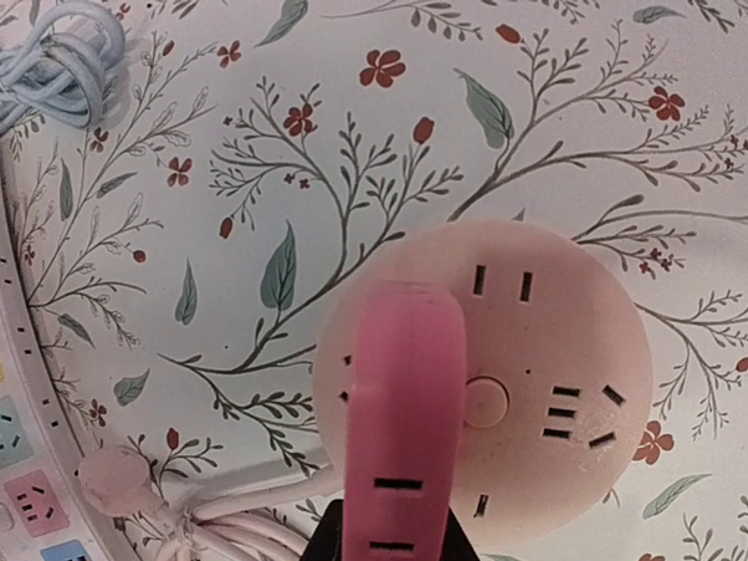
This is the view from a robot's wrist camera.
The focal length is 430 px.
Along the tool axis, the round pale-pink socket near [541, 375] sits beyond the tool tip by 0.027 m.
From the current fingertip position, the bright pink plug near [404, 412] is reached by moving 0.002 m right, 0.048 m up and 0.017 m back.
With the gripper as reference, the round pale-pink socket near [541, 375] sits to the right.
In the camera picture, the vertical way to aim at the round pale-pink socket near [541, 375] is up.
